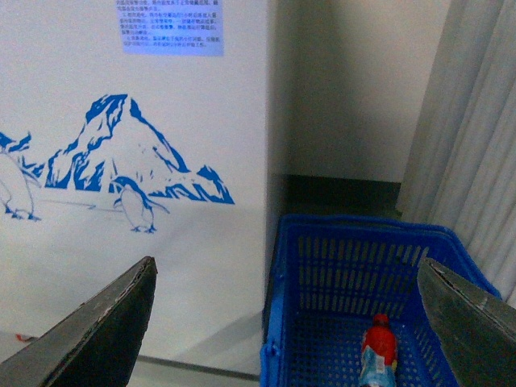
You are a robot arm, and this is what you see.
**From the tips of the fingers, how far is it to the fridge at pixel [122, 97]?
Options: 28.3 cm | 15.2 cm**
28.3 cm

